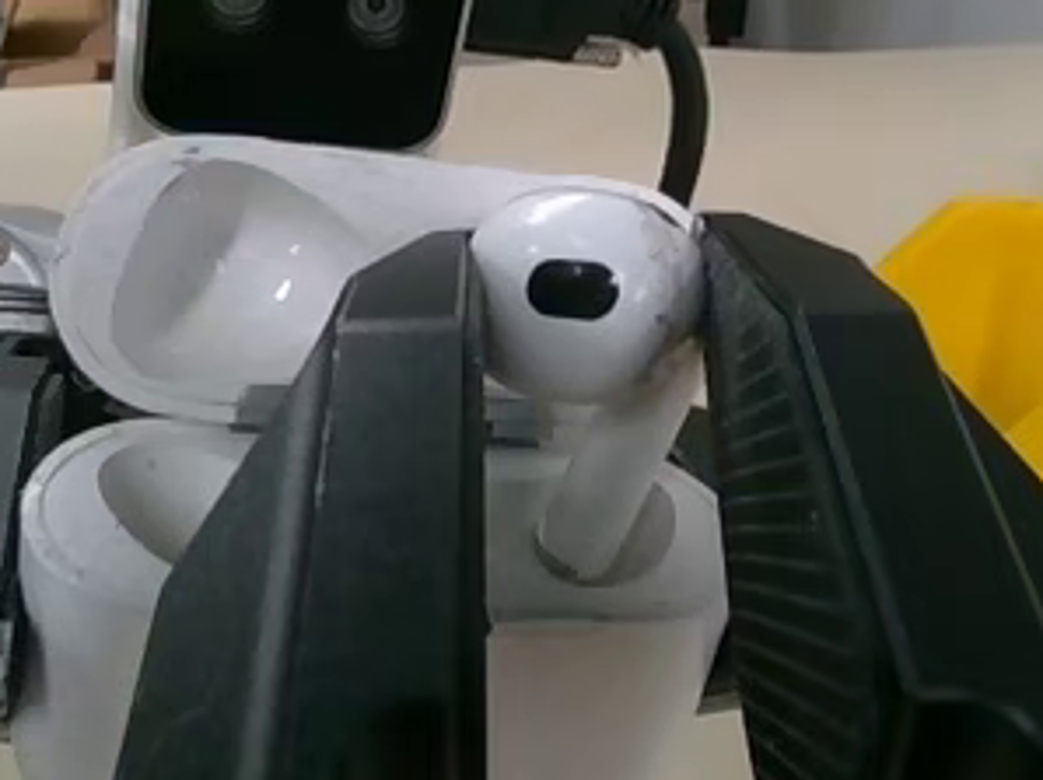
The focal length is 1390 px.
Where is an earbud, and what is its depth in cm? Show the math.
Pixel: (593, 288)
Opposite edges: (578, 191), (604, 399)
Size in pixels = √((604 - 578)² + (399 - 191)²) = 210 px
Physical size ≈ 1.5 cm
Depth = focal length × physical size / size in pixels = 1390 × 1.5 / 210 = 9.9 cm
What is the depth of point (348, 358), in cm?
7.5
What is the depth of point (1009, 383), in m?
0.437
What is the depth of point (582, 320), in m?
0.095
